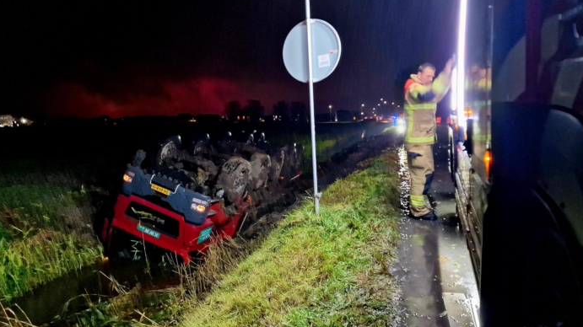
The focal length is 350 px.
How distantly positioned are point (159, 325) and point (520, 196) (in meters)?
3.33

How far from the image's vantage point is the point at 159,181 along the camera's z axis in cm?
470

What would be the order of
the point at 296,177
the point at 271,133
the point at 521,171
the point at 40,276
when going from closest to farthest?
the point at 521,171 → the point at 40,276 → the point at 296,177 → the point at 271,133

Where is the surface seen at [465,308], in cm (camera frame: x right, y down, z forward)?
(142, 119, 289)

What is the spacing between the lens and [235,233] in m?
5.90

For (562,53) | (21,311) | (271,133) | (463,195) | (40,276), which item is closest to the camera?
(562,53)

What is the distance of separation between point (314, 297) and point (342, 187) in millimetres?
4163

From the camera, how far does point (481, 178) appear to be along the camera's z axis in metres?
2.30

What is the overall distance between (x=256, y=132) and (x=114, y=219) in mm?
5169

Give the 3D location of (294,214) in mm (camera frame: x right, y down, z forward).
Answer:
(38, 758, 5238)

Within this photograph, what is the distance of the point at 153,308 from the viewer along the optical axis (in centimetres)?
418

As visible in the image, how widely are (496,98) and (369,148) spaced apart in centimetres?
1641

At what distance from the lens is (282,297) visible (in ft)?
10.0

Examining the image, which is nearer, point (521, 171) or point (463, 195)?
point (521, 171)

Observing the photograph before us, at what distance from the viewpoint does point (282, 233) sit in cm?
480

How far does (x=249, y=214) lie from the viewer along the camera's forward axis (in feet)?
20.9

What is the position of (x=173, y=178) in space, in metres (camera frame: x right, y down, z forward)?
(-1.59, 0.20, 4.74)

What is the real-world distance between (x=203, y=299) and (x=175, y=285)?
1.33 m

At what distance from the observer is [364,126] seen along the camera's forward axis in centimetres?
4680

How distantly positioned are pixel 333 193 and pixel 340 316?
13.2 ft

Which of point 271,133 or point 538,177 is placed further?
point 271,133

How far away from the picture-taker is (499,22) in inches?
76.4
